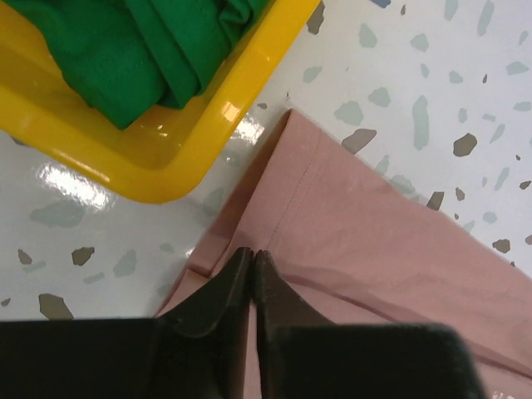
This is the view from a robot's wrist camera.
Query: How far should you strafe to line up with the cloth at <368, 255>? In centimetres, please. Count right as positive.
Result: +7.0
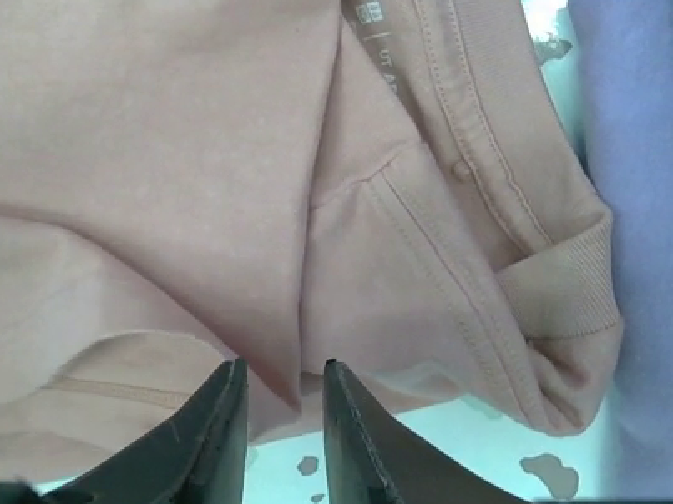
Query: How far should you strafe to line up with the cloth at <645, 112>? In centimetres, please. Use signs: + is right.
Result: +8.7
